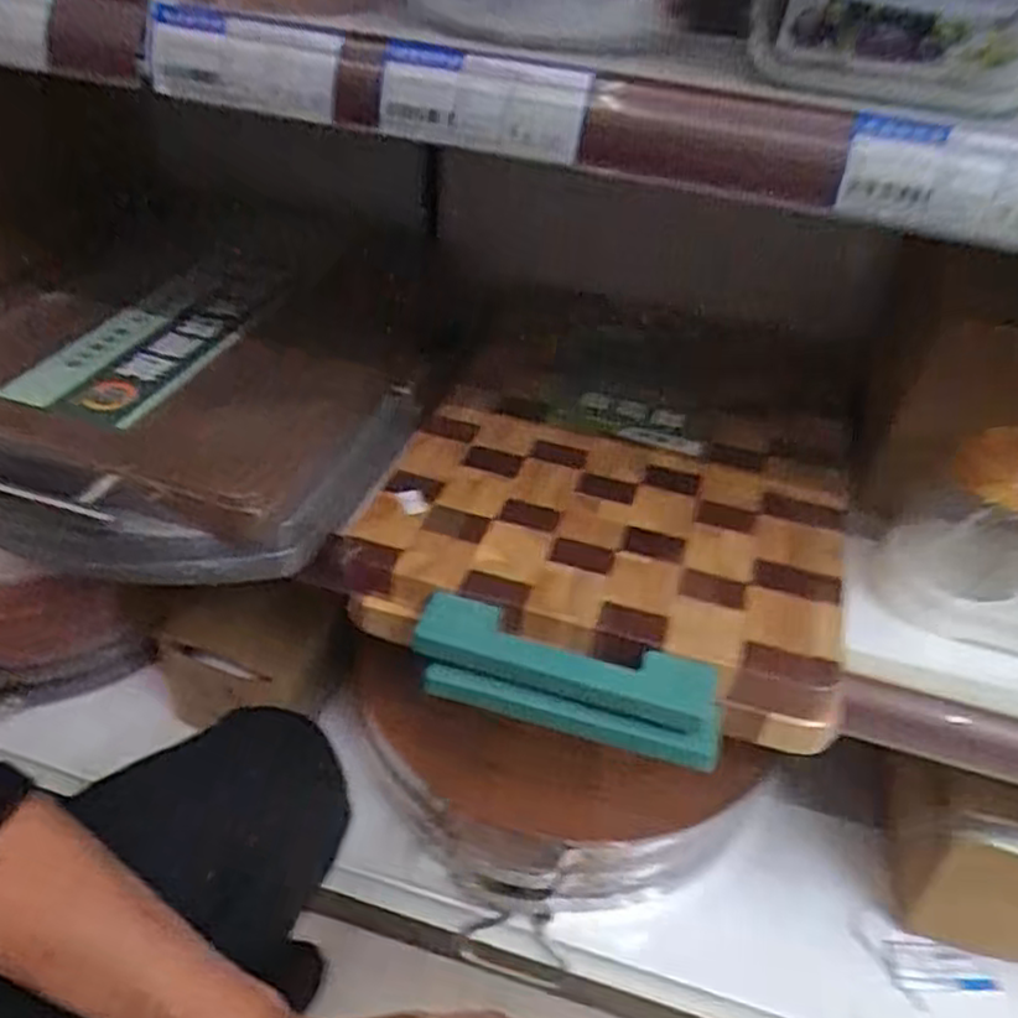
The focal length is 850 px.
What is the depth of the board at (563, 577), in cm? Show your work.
Endpoints: (338, 556), (843, 591)
Real size ≈ 33.2 cm
Apparent size = √((843 - 338)² + (591 - 556)²) = 506 px
Depth = focal length · real size / apparent size = 850 · 33.2 / 506 = 55.8 cm
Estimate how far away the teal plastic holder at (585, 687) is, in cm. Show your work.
Endpoints: (413, 639), (721, 724)
Real size ≈ 17.6 cm
Apparent size = √((721 - 413)² + (724 - 639)²) = 320 px
Depth = focal length · real size / apparent size = 850 · 17.6 / 320 = 46.8 cm
